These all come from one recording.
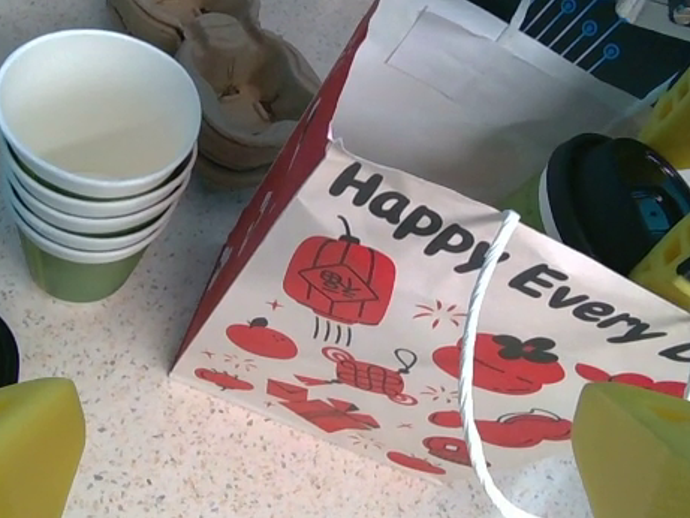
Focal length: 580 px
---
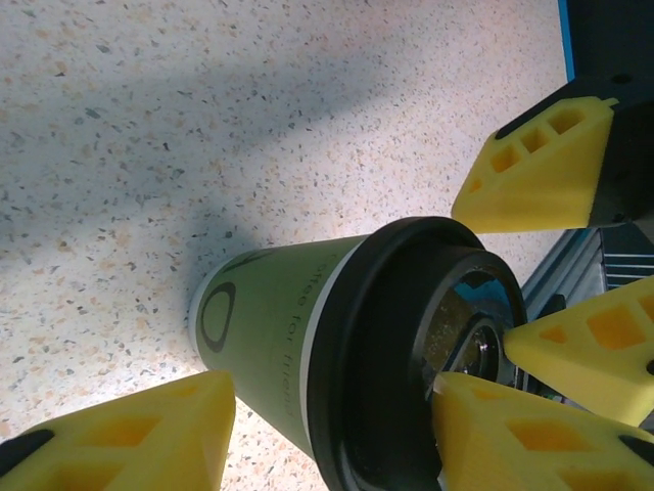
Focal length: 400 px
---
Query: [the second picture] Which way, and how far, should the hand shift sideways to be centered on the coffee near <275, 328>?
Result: left by 0.016 m
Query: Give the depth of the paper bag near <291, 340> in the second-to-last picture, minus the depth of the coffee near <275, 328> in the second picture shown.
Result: 0.181 m
